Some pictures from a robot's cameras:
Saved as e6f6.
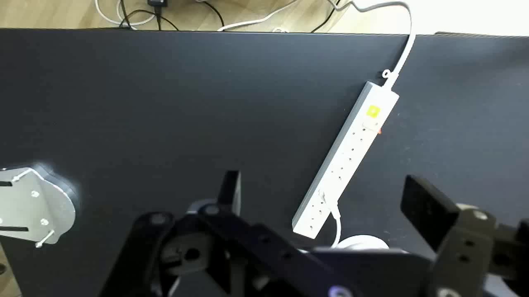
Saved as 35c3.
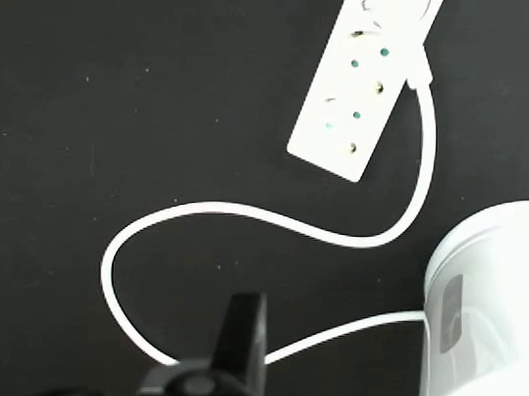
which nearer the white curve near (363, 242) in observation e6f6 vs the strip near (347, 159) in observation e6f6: The strip.
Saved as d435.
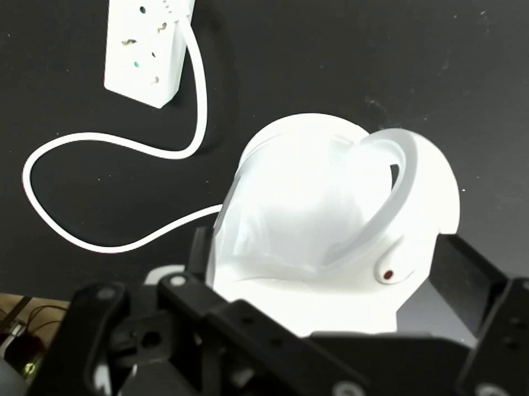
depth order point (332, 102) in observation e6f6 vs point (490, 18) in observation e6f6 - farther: Point (490, 18) in observation e6f6.
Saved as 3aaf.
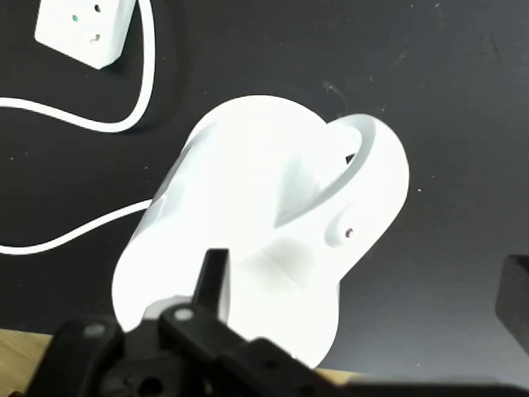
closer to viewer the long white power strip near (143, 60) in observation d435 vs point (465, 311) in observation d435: Point (465, 311) in observation d435.
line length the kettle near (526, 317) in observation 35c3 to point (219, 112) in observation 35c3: 248 millimetres.
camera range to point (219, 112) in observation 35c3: 491 millimetres.
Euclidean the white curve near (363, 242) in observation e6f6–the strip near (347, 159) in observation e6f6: 214 millimetres.
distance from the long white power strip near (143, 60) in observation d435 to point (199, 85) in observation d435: 58 millimetres.
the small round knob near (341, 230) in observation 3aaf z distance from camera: 262 millimetres.
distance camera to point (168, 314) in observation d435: 110 millimetres.
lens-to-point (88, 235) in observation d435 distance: 479 millimetres.
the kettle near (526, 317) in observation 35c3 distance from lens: 340 millimetres.
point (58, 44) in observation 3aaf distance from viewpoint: 353 millimetres.
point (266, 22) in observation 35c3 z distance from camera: 456 millimetres.
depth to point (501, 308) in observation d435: 100 millimetres.
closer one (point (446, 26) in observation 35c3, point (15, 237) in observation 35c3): Point (446, 26) in observation 35c3.
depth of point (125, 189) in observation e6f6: 632 millimetres.
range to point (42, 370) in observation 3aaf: 95 millimetres.
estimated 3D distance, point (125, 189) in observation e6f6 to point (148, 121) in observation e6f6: 165 millimetres.
